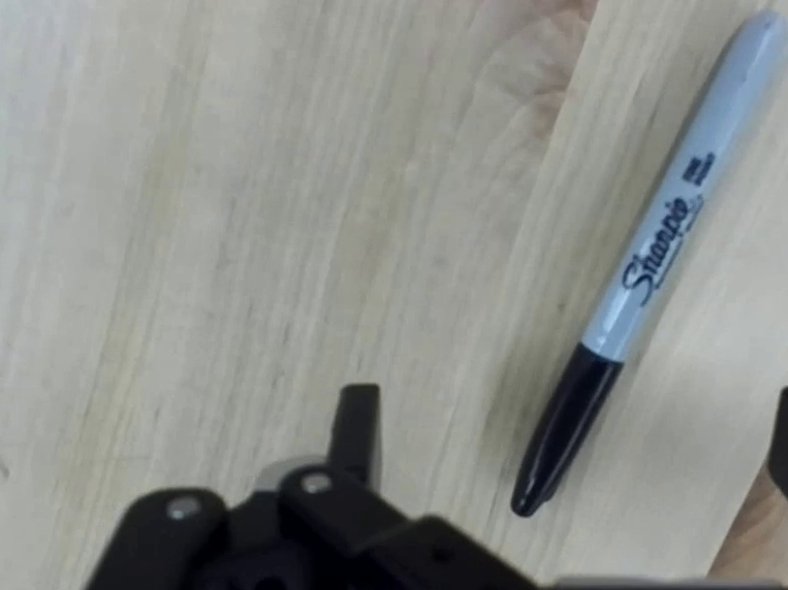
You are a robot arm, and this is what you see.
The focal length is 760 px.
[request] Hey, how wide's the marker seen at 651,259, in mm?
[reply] Approximately 12 mm.
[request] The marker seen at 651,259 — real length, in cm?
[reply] It comes to about 13.7 cm.
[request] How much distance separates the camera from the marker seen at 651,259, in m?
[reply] Maybe 0.182 m.
